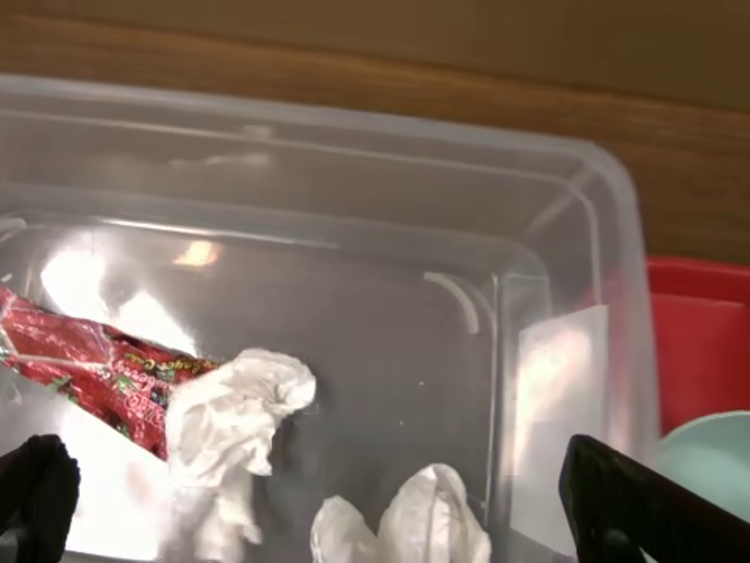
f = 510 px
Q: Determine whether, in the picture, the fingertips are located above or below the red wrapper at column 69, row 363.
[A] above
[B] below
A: B
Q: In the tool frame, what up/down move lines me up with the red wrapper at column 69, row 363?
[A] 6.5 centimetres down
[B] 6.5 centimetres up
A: A
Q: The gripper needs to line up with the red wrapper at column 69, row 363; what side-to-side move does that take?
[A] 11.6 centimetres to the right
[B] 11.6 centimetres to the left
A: B
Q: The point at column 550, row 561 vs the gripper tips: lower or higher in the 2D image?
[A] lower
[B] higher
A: A
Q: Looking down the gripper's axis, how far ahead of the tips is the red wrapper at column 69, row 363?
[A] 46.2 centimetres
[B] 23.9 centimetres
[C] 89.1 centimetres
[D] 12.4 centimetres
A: D
